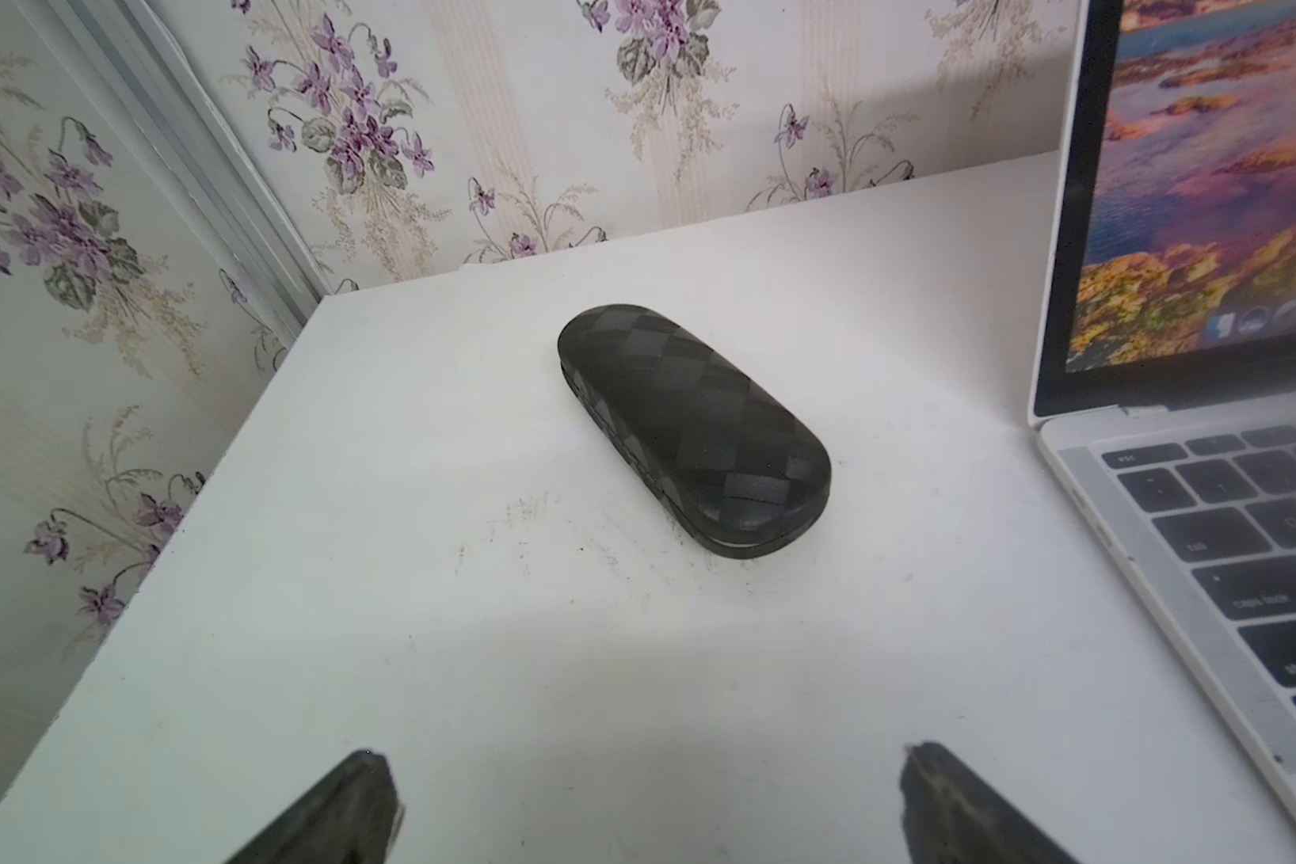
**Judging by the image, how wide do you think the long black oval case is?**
Best guess: 61 mm.

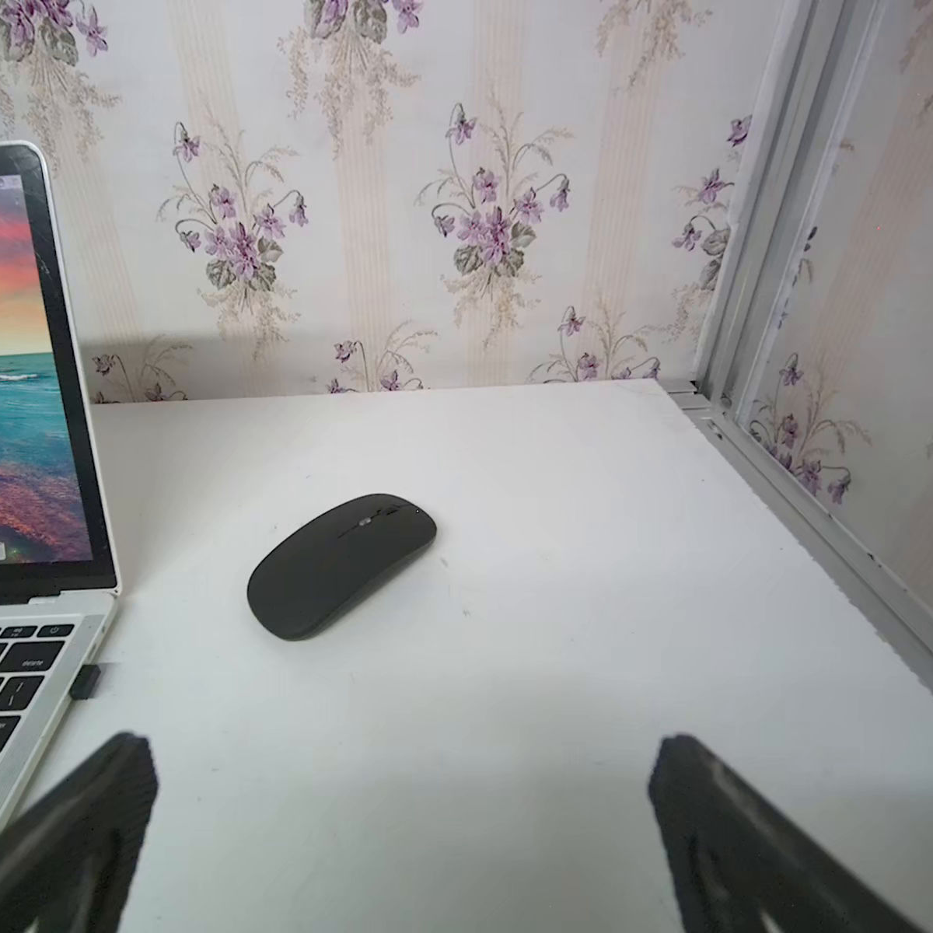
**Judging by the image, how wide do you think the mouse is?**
Best guess: 52 mm.

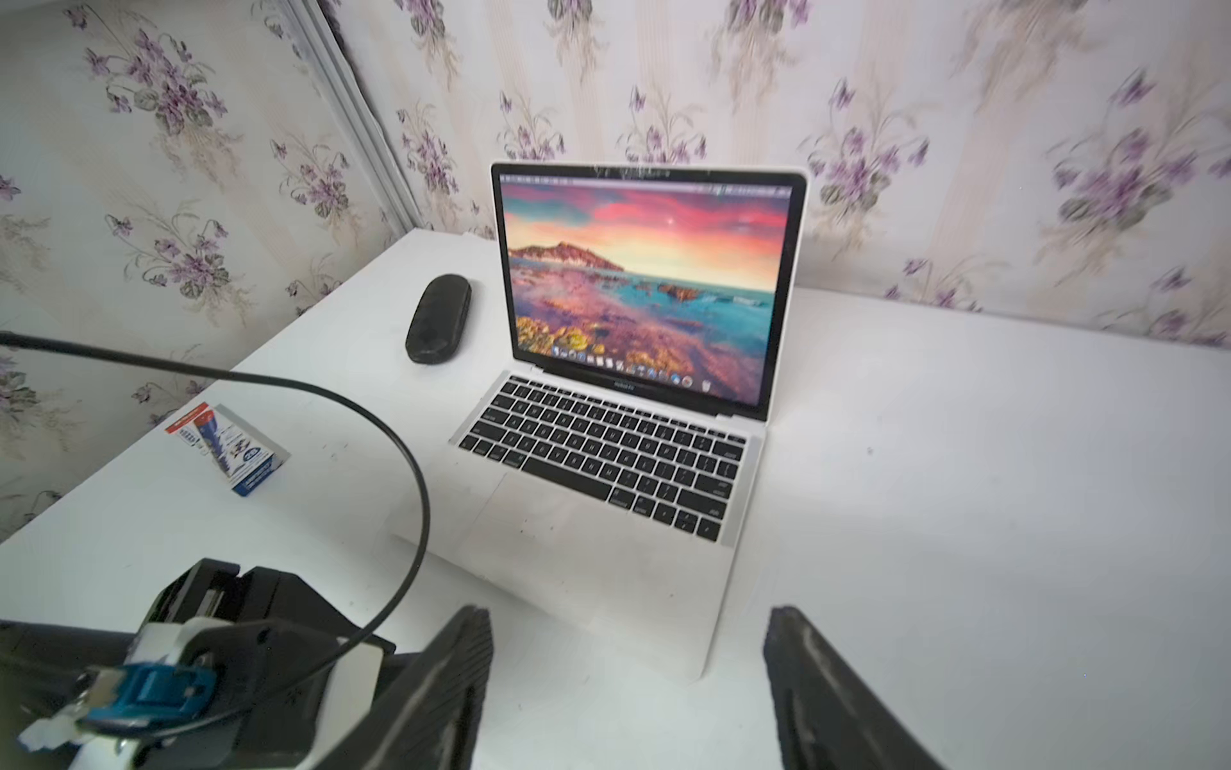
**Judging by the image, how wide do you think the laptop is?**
Best guess: 305 mm.

